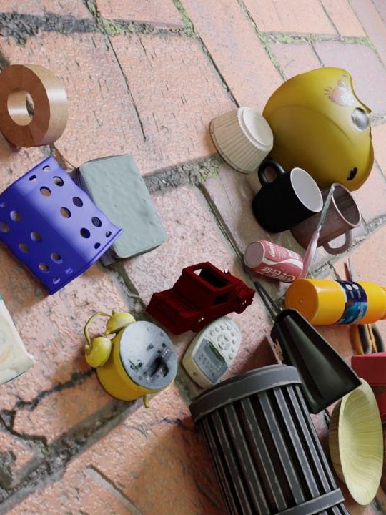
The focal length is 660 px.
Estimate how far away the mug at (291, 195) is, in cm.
112.5
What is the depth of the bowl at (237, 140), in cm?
115.0
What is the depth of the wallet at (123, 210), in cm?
83.2
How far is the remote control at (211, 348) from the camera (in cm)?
87.6
